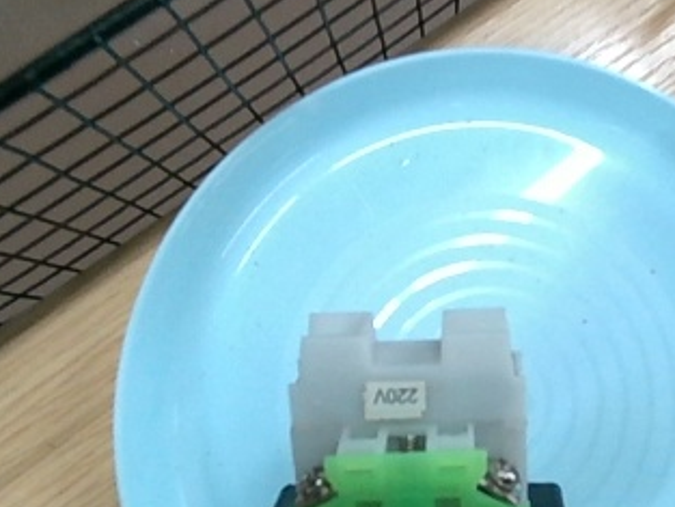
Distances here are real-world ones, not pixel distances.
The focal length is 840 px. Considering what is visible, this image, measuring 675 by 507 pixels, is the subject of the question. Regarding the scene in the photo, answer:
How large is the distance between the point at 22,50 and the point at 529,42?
0.982 ft

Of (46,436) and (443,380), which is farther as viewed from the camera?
(46,436)

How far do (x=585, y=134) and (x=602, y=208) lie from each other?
0.072 ft

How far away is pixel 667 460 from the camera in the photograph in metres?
0.224

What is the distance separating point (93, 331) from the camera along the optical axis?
0.802 ft

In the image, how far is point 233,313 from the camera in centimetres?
23.4

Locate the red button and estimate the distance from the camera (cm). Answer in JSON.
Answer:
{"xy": [406, 445], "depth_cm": 12.7}

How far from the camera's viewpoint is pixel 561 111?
23.4cm

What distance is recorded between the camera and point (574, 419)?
0.748 feet

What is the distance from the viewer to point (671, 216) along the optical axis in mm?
231

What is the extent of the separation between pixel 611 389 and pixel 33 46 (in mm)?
351

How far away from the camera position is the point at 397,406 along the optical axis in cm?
12.9

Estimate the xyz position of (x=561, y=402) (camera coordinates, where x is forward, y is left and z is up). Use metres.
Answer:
(0.229, -0.063, -0.042)

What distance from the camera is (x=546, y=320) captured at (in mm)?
232

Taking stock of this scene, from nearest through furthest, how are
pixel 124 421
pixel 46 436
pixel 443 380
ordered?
pixel 443 380 < pixel 124 421 < pixel 46 436

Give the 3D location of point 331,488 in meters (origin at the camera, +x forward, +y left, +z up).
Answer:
(0.126, 0.001, -0.034)

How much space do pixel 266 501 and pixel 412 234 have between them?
8.1 cm

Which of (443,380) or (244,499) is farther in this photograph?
(244,499)
